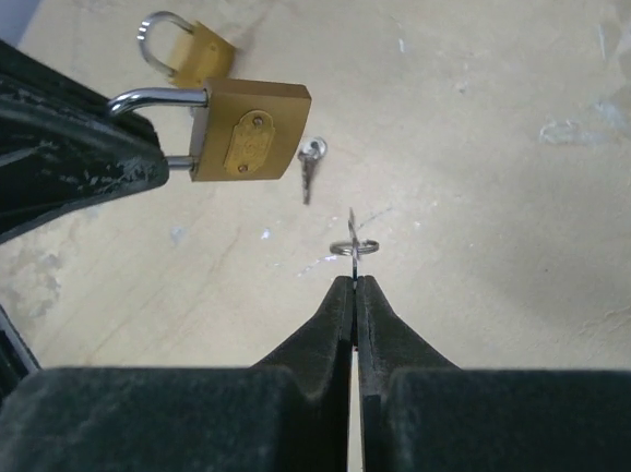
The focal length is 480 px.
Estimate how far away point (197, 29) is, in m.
0.33
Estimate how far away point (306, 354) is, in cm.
8.5
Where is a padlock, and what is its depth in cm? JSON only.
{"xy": [202, 57], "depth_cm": 33.6}
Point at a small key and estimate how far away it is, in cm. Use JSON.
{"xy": [314, 147], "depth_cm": 31.4}
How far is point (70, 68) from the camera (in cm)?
45.8
